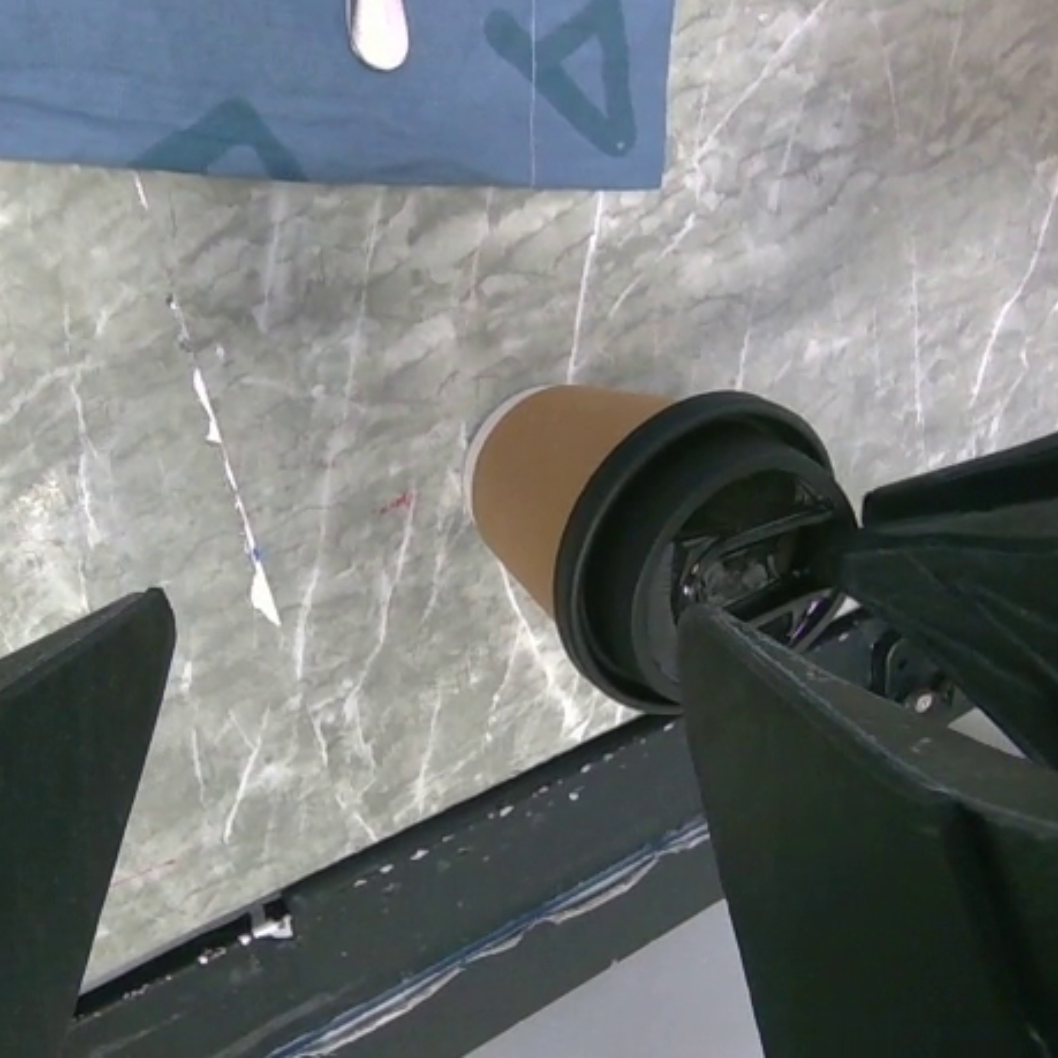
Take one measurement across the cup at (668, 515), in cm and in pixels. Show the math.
Physical size ~ 8.5 cm
Edges: (525, 589), (817, 440)
Apparent size = sqrt((817 - 525)**2 + (589 - 440)**2) = 328 px
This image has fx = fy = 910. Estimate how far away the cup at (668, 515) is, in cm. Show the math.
Distance = focal length * physical size / apparent size = 910 * 8.5 / 328 = 23.6 cm
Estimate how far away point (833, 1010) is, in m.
0.087
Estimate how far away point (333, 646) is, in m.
0.306
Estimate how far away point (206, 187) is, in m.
0.243
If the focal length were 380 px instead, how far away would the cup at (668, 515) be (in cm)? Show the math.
Distance = focal length * physical size / apparent size = 380 * 8.5 / 328 = 9.8 cm
